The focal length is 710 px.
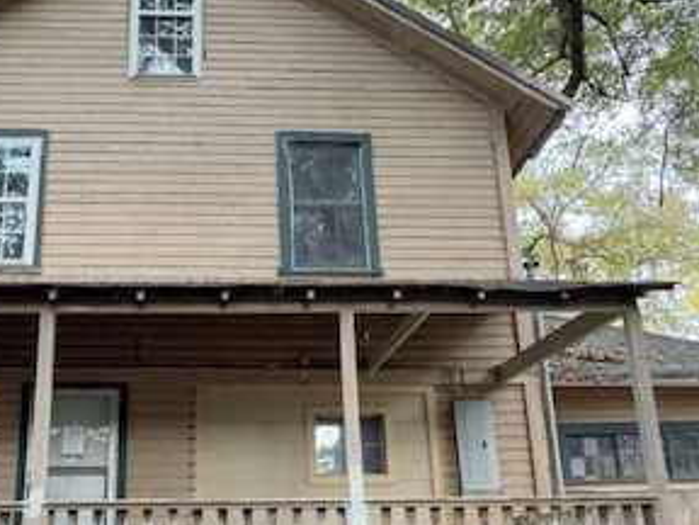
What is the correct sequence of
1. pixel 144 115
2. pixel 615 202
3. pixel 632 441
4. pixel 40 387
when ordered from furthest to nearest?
pixel 615 202, pixel 632 441, pixel 144 115, pixel 40 387

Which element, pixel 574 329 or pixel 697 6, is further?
pixel 697 6

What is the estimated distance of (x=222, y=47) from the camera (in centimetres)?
834

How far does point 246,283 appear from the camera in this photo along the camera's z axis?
17.7 ft

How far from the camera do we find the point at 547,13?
15243 mm

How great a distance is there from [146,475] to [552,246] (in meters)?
17.3

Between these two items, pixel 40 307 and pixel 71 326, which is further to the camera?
pixel 71 326

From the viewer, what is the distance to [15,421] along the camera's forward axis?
6527mm

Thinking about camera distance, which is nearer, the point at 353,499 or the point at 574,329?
the point at 353,499

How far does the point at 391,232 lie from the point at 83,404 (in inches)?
147

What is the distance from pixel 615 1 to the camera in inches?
591

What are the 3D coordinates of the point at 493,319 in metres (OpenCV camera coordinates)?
(1.47, 0.65, 7.86)

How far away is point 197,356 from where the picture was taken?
715 cm

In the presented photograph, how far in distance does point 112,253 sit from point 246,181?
5.38ft

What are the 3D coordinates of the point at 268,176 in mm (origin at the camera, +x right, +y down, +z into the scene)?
(-927, -897, 7836)

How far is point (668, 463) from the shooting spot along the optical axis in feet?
32.5

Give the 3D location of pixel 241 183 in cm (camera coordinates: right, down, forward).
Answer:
(-121, -82, 775)

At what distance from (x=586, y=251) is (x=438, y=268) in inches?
603

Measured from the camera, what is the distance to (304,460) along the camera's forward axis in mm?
7120

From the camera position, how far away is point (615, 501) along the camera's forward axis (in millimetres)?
5612

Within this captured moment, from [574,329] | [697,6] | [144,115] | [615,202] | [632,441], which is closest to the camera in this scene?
[574,329]

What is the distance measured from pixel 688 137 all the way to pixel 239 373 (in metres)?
12.3

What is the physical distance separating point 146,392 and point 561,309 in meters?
3.95
